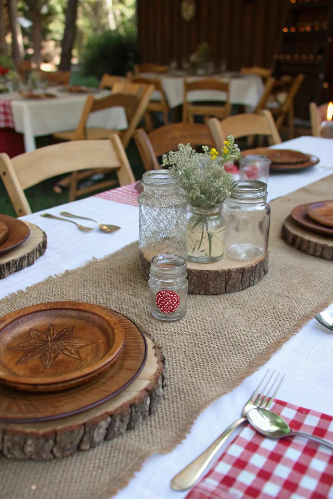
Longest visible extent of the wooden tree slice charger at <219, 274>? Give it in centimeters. 20.5 cm.
